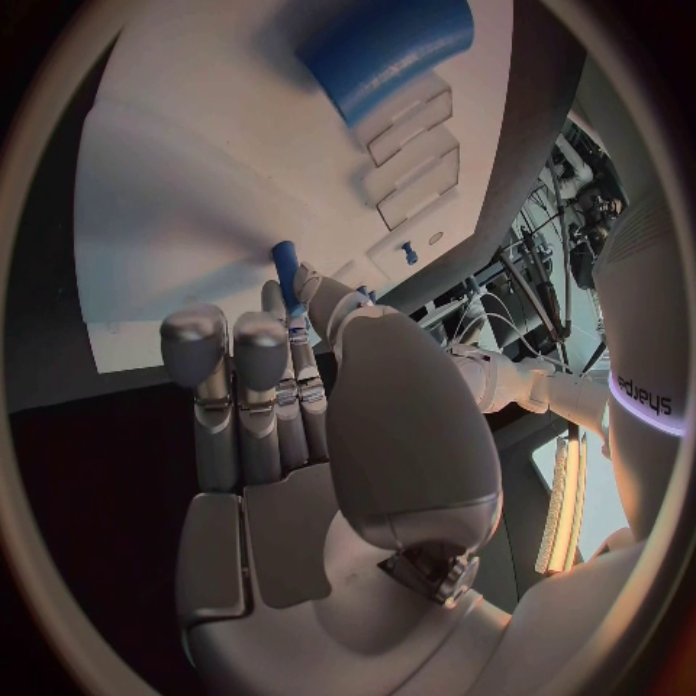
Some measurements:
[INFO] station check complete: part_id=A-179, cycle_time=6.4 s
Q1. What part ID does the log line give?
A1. The log line gives the part ID as A-179.

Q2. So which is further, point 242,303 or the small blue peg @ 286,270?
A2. point 242,303

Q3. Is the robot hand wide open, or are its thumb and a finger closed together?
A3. The thumb and a finger are closed together in a pinch.

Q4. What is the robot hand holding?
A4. It is holding a small blue cylinder between its thumb and a finger.

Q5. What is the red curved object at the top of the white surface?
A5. The curved object at the top is blue, not red, and it looks like a thick piece of tube or arch.

